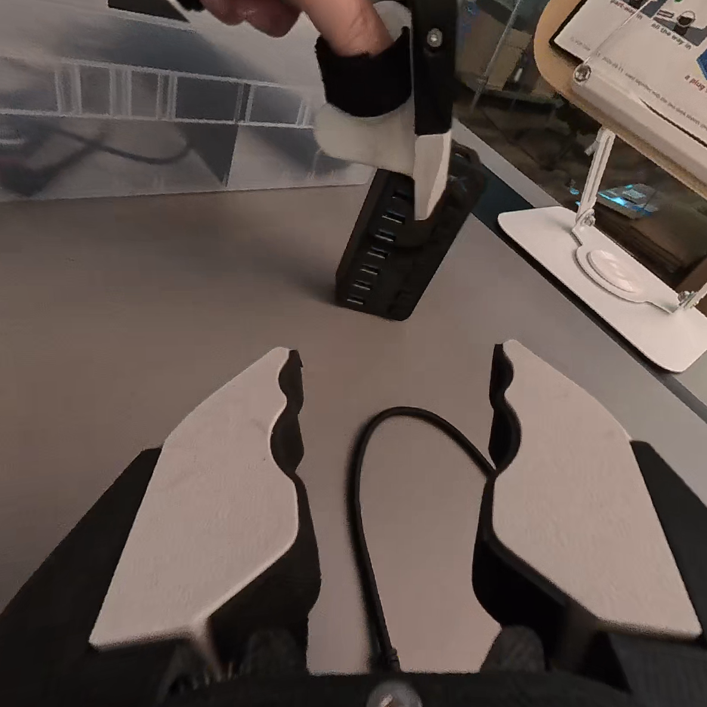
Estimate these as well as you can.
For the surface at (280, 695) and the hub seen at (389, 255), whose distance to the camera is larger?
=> That's the hub seen at (389, 255).
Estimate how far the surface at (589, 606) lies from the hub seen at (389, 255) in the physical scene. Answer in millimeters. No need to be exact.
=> I'd say 236 mm.
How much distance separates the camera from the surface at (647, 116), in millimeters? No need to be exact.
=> Maybe 330 mm.
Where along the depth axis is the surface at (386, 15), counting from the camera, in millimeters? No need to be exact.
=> Estimated at 184 mm.
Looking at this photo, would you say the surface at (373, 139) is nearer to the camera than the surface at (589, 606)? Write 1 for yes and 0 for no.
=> 0
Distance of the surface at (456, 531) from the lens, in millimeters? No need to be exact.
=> Roughly 217 mm.
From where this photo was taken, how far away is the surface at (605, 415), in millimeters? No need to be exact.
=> Close to 93 mm.
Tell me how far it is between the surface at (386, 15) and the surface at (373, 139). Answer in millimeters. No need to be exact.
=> About 44 mm.
